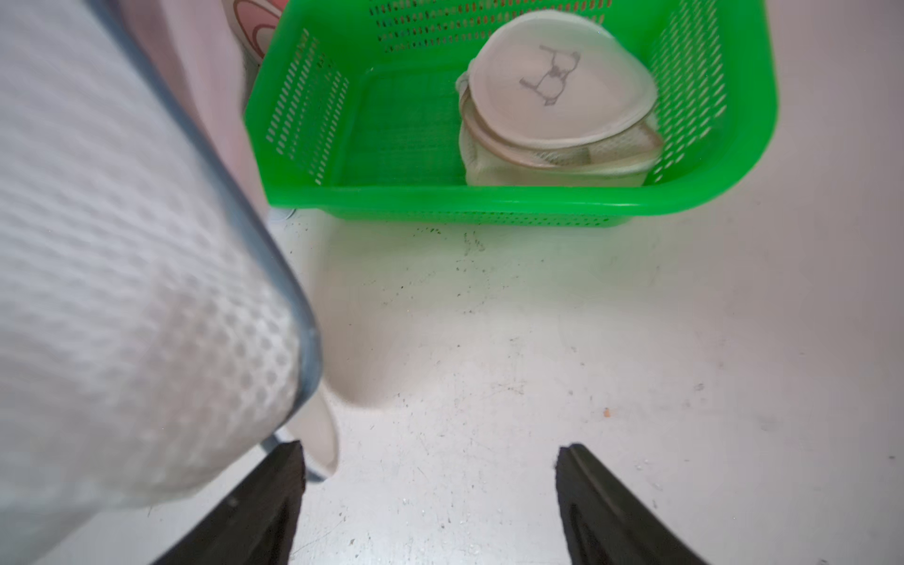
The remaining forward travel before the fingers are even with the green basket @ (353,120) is 36 cm.
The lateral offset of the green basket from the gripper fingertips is 10 cm to the left.
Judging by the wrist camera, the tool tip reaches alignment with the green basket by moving up.
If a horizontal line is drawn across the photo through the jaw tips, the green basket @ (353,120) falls above it.
